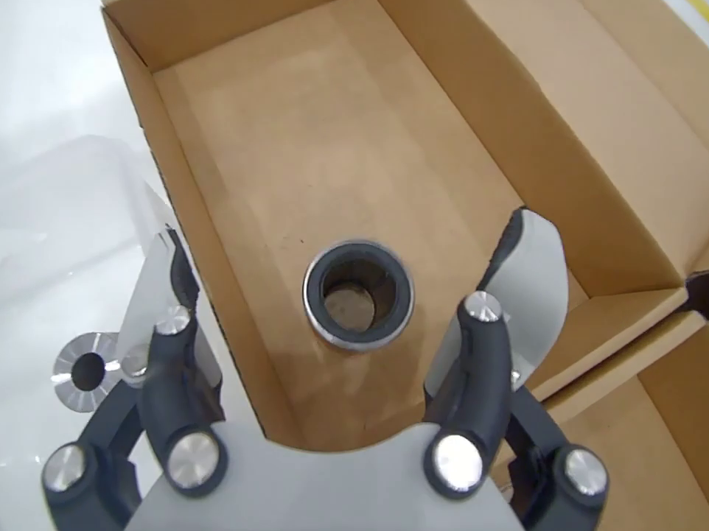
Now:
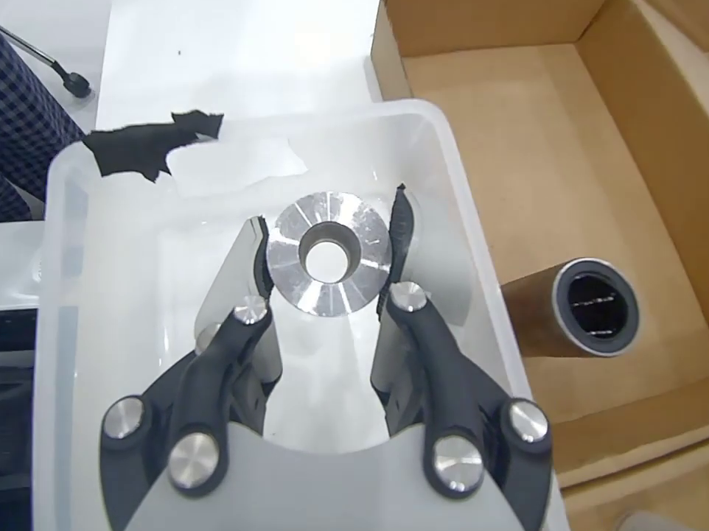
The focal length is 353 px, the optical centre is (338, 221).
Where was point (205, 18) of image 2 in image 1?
out of view
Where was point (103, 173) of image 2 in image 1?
out of view
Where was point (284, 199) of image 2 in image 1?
[60, 262]
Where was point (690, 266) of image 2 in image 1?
[526, 198]
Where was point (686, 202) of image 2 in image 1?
[501, 132]
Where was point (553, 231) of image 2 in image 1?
[368, 206]
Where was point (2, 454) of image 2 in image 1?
out of view
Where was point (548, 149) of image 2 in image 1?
[352, 116]
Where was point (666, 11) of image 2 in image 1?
out of view
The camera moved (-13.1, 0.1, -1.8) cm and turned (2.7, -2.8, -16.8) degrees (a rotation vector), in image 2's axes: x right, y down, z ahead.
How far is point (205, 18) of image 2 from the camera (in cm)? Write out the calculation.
Same point in image 1: out of view, so can't triangulate
Depth ≈ 32.4 cm
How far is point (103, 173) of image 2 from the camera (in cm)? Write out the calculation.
Same point in image 1: out of view, so can't triangulate
Depth ≈ 18.3 cm
